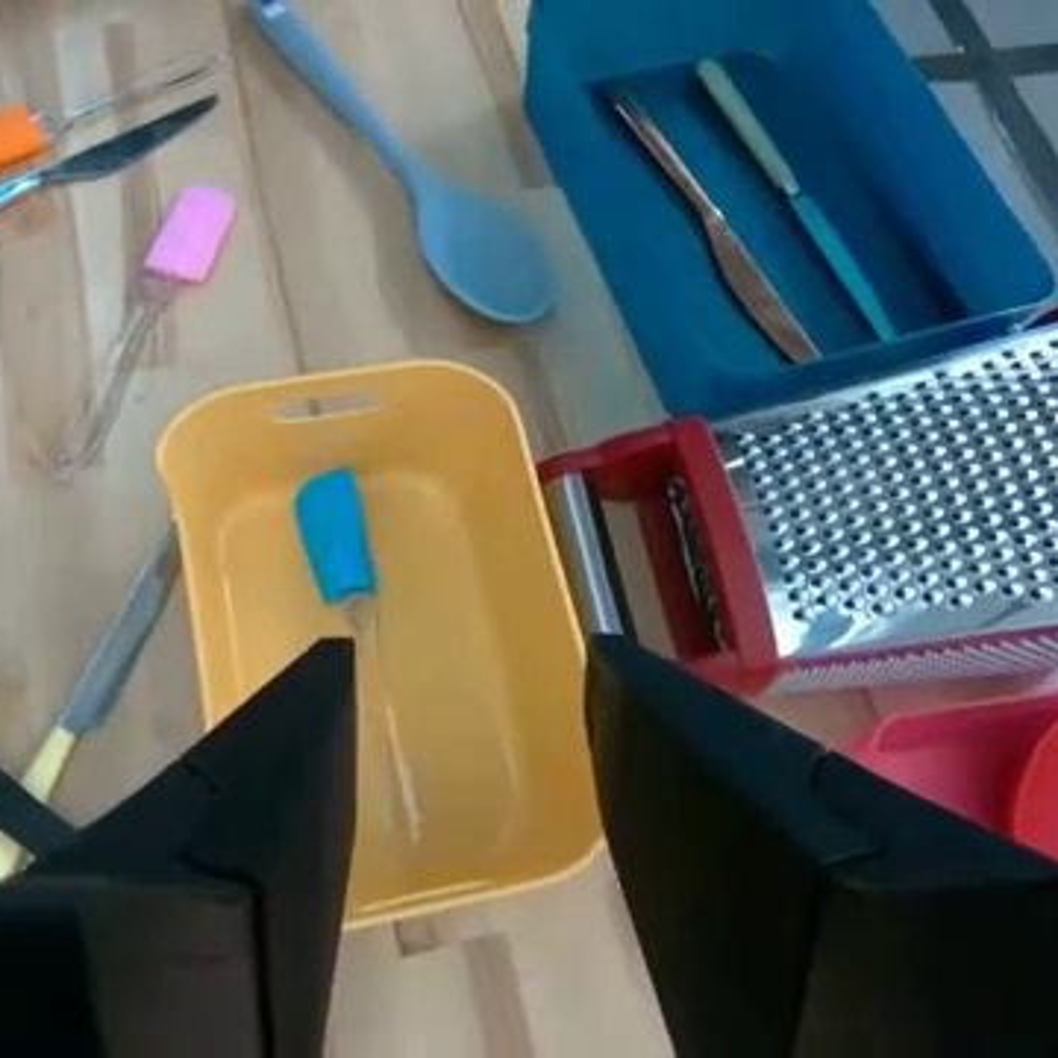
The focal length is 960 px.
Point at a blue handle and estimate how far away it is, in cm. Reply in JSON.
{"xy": [333, 533], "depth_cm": 42.2}
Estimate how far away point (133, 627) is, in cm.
41.7
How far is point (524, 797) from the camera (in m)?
0.40
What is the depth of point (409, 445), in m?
0.44
